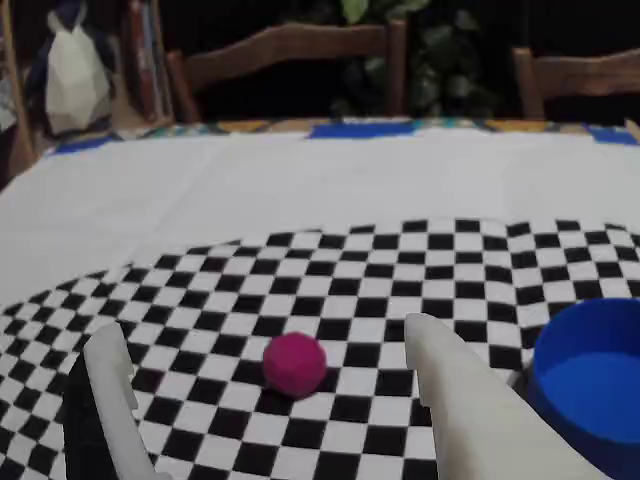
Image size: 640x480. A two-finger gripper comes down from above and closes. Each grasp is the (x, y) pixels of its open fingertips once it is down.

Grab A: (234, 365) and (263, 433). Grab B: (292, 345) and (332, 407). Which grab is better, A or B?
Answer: B

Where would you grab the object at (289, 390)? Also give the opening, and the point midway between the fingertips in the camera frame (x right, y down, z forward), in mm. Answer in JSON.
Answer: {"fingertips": [[242, 379], [351, 357]], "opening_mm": 60, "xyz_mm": [-34, 71, 284]}

